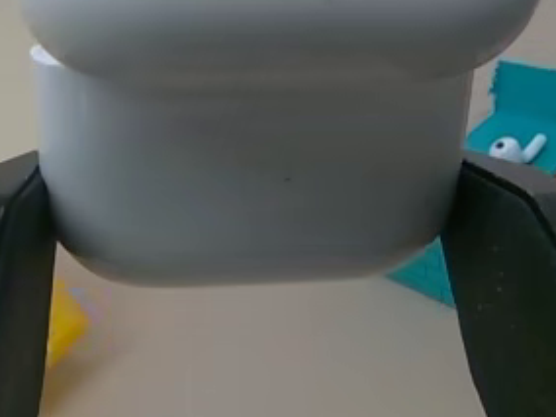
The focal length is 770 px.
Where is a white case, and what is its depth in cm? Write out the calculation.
Location: (278, 75)
Endpoints: (40, 74), (475, 71)
Apparent span = √((475 − 40)² + (74 − 71)²) = 435 px
True span ≈ 4.5 cm
Depth = focal length × true span ÷ apparent span = 770 × 4.5 ÷ 435 = 8.0 cm
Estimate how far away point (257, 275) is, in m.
0.093
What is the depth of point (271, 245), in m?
0.090
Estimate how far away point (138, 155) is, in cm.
8.3
